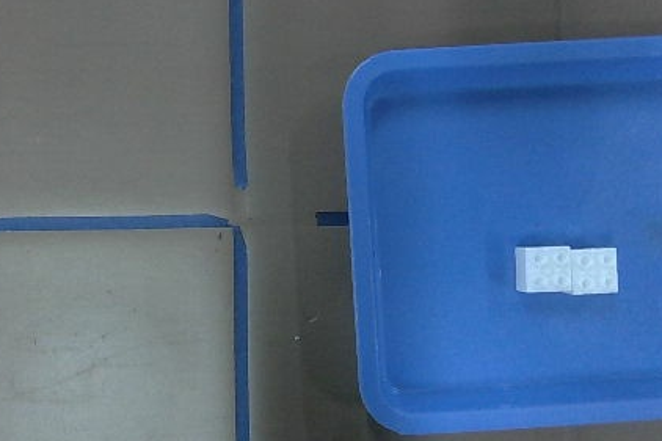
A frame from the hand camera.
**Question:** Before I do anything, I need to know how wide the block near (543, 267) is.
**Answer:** 37 millimeters

